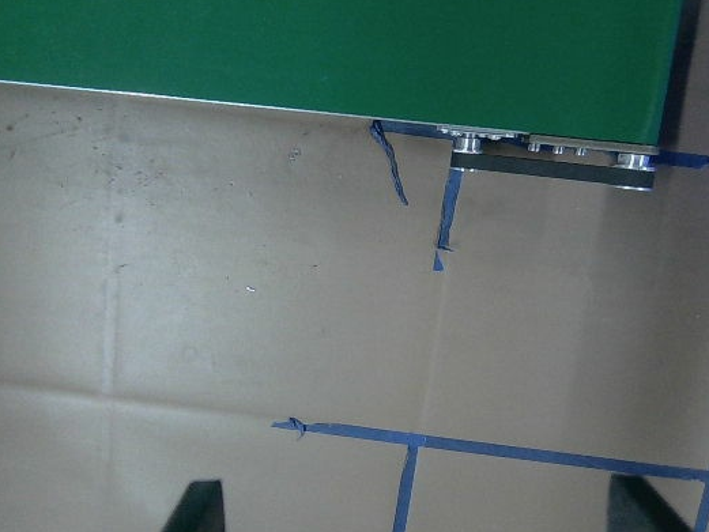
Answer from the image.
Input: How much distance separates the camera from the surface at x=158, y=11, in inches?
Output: 15.0
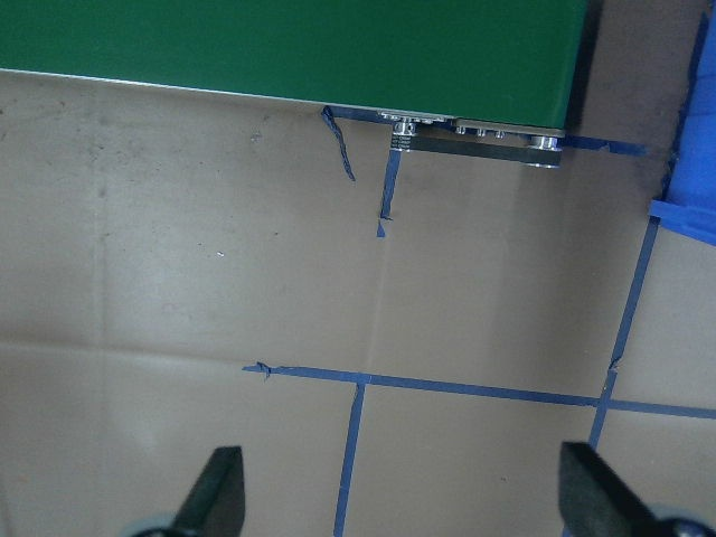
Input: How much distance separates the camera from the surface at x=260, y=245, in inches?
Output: 18.1
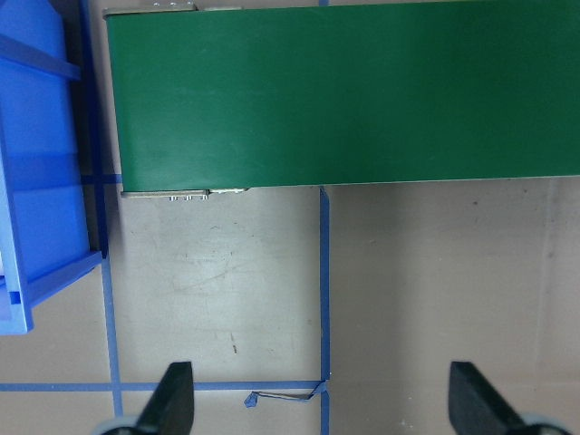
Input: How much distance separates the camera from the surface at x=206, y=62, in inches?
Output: 14.1
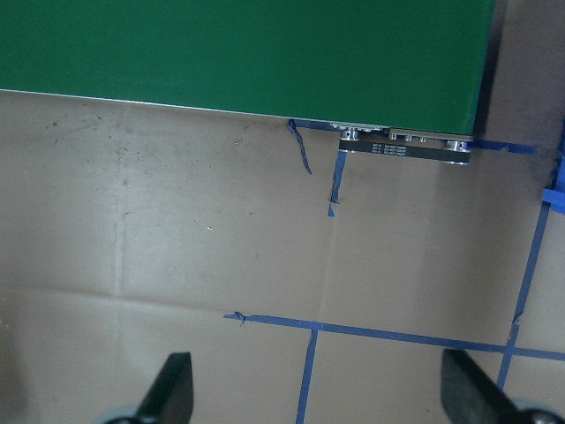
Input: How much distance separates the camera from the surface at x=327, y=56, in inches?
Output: 14.8
